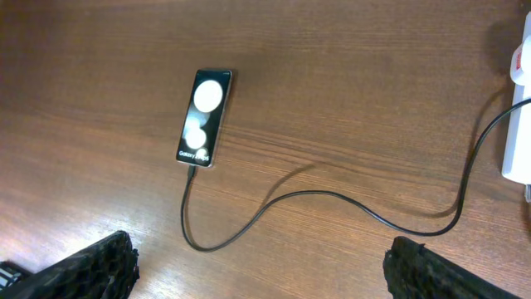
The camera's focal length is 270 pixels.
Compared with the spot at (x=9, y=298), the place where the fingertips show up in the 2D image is higher.
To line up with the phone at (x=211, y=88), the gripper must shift left.
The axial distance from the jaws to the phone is 39 cm.
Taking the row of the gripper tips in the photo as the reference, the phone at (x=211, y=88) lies above it.
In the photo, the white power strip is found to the right of the gripper.
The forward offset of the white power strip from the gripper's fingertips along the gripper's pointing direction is 19 cm.
